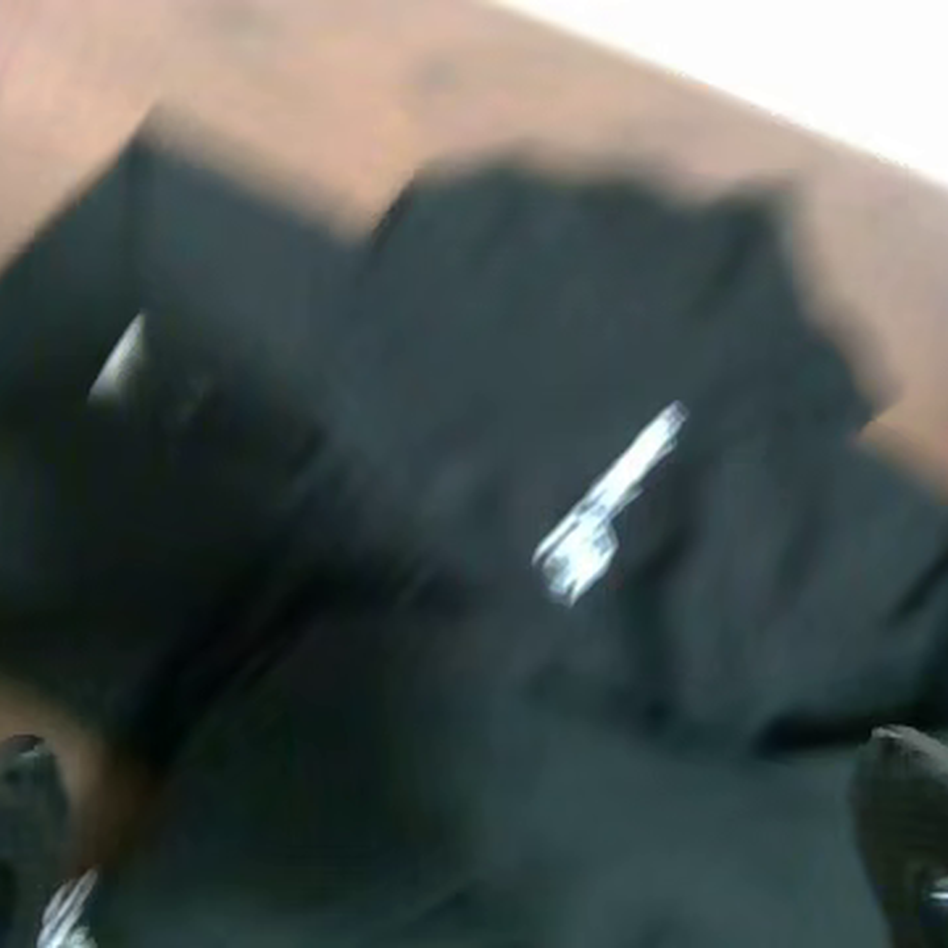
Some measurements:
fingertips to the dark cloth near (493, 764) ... 15 centimeters
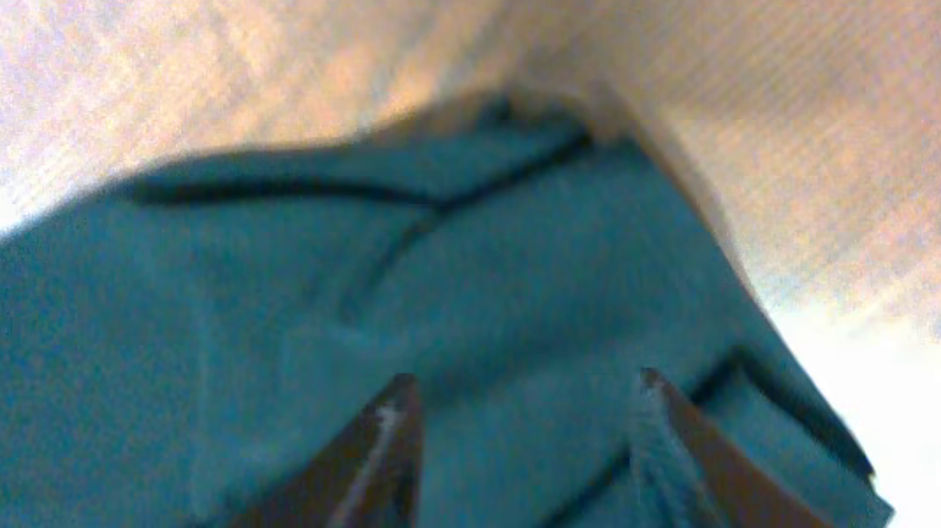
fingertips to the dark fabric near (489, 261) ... 13 centimeters
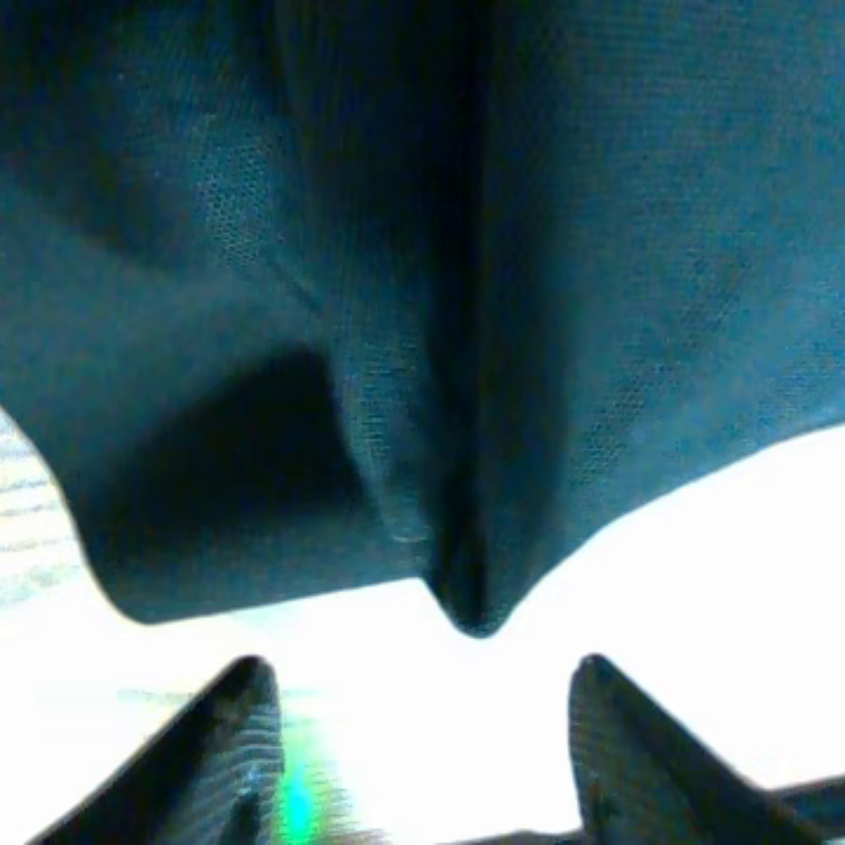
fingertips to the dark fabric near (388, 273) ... 6 centimeters
